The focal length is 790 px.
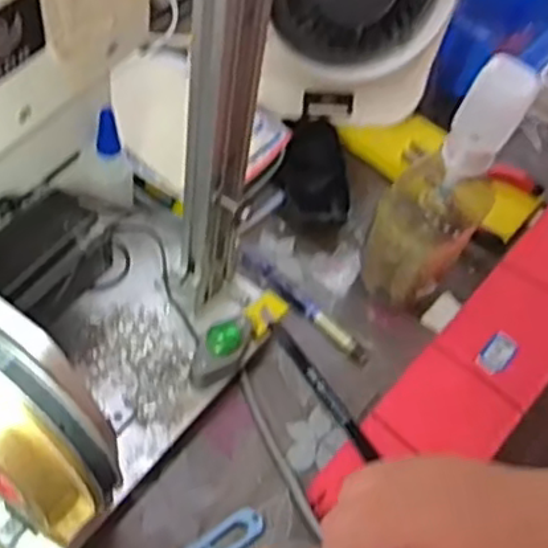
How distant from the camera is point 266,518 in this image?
1.732ft

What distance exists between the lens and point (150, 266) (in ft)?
1.978

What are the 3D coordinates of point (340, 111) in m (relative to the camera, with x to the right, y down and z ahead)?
(0.057, -0.140, 0.708)

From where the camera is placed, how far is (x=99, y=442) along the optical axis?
0.360 m

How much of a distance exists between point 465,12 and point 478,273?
9.28 inches

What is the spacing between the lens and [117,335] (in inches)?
22.33

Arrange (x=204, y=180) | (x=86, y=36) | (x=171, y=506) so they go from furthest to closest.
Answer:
(x=171, y=506), (x=204, y=180), (x=86, y=36)

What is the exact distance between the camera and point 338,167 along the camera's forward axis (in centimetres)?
68.4

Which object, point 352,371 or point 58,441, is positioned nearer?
point 58,441

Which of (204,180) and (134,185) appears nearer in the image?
(204,180)

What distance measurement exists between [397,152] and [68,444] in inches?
17.60

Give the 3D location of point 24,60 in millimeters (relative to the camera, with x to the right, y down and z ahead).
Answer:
(-126, -108, 397)

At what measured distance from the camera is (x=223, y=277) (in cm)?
58.9

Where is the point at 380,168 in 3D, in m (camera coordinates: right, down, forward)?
(0.090, -0.090, 0.703)

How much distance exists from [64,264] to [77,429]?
156 millimetres

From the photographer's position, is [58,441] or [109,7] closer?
[58,441]

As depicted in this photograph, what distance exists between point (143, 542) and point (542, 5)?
600 millimetres

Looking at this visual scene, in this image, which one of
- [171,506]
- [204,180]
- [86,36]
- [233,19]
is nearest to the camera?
[233,19]

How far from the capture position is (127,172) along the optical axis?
0.597 meters

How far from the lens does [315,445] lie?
0.566m

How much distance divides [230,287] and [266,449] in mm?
124

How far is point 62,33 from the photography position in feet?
1.357

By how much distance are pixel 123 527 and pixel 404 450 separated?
196mm
